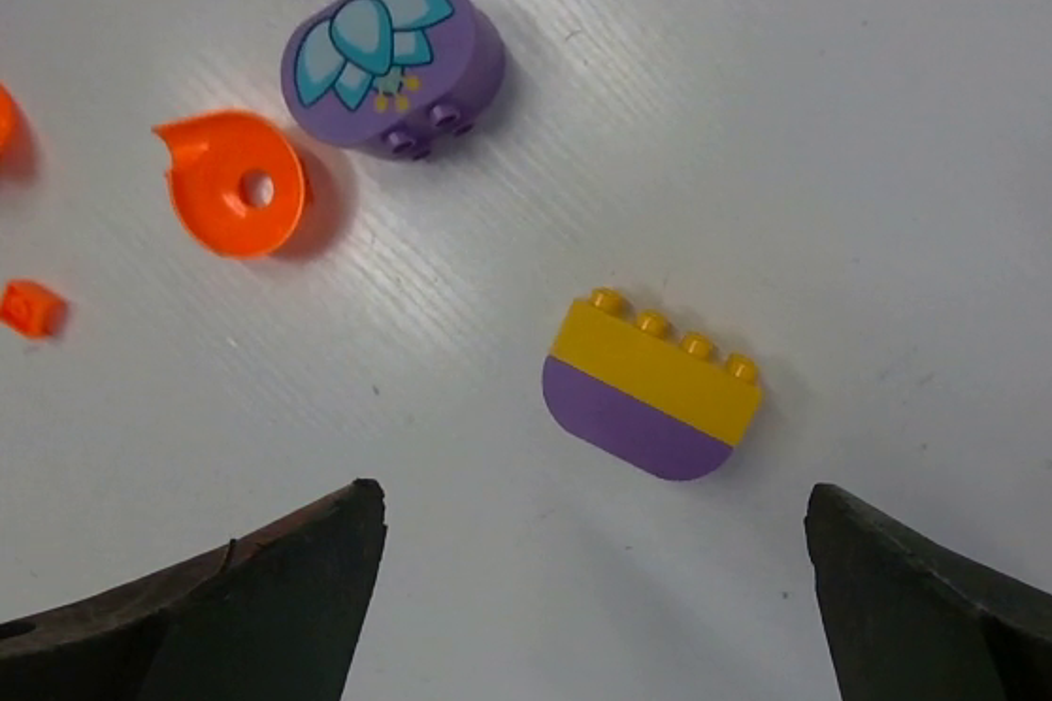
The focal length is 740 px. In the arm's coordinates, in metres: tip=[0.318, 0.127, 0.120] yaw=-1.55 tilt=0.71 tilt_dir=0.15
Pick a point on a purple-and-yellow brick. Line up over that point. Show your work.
Purple-and-yellow brick: at (651, 400)
Going straight down, the gripper lands at: (632, 424)
Gap right in the picture ≈ 0.005 m
Gap up in the picture ≈ 0.008 m
Picture right, in the arm's axes = (cos(yaw), sin(yaw)) = (cos(-1.55), sin(-1.55)) = (0.021, -1.000)
Picture up, in the arm's axes = (-sin(yaw), cos(yaw)) = (1.000, 0.021)
Move = gap right * picture right + gap up * picture up = 0.005 * (0.021, -1.000) + 0.008 * (1.000, 0.021) = (0.008, -0.005) m
New position = tip + move = (0.318, 0.127) + (0.008, -0.005) = (0.326, 0.122) m
Length of the move = sqrt(0.008^2 + (-0.005)^2) = 0.009 m
Already lined up (within 0.02 m)? 0.009 < 0.02, so yes
